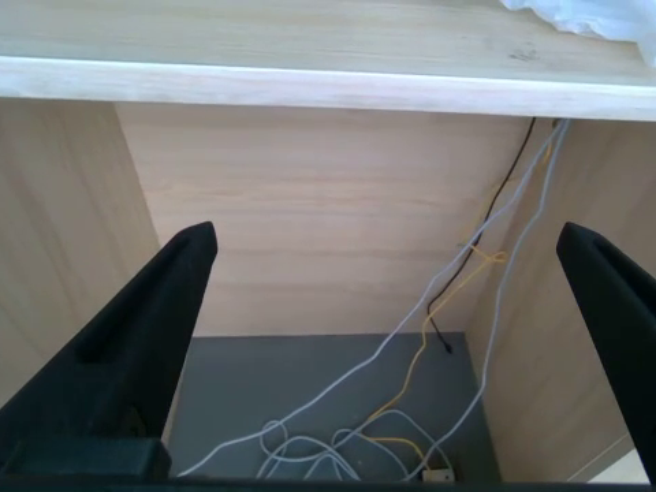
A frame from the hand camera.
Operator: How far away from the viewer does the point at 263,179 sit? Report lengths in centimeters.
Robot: ~86.0 centimeters
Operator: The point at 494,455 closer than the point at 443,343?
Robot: yes
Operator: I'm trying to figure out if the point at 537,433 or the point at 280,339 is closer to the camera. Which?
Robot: the point at 537,433
